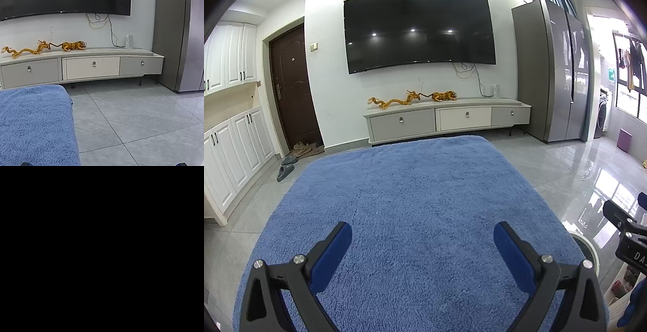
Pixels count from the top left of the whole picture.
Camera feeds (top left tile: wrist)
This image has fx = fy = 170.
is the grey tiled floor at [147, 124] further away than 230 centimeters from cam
No.

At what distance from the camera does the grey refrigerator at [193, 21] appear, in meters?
About 1.50 meters.

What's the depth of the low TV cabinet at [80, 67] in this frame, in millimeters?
About 1644 millimeters.

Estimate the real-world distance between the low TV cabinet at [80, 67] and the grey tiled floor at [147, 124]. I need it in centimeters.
The distance is about 86 centimeters.

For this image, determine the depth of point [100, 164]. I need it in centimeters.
It's 79 centimeters away.

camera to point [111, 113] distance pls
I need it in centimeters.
Looks like 131 centimeters.

